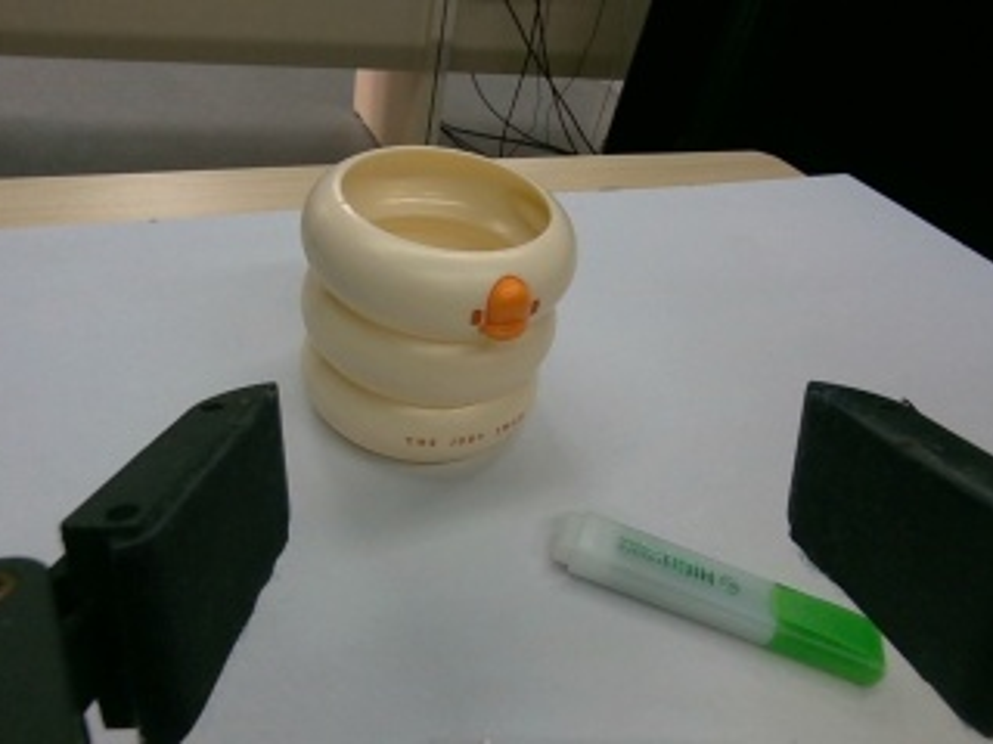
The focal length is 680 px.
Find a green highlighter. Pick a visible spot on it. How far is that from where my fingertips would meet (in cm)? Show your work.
Where the fingertips would meet: pixel (543, 417), depth ≈ 11.4 cm
Green highlighter: pixel (715, 596), depth ≈ 24.0 cm
Forward = object depth - fingertip depth = 24.0 - 11.4 = 12.6 cm
Right of the fingertips ≈ 7.2 cm
Down from the fingertips ≈ 7.3 cm
Total distance = sqrt(forward^2 + right^2 + down^2) = sqrt(12.6^2 + 7.2^2 + 7.3^2) = 16.2 cm
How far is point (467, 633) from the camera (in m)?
0.225
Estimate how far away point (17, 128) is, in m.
1.779
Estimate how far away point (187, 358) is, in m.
0.299
